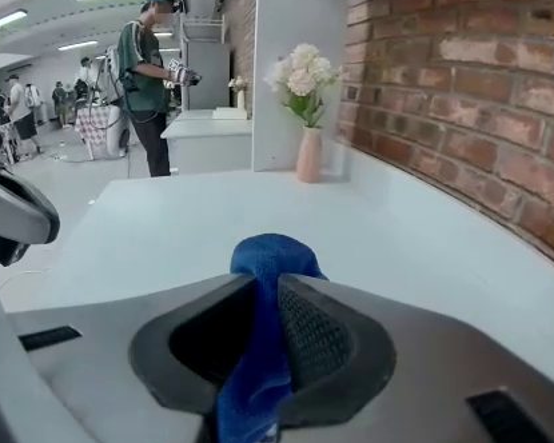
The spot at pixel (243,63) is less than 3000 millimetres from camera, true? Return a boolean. true
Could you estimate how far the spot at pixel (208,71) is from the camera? Its depth is about 184.9 centimetres.
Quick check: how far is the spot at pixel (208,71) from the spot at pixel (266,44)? I'd say 215.2 centimetres.
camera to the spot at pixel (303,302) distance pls 9.4 centimetres from the camera.
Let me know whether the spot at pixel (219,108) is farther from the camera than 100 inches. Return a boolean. false
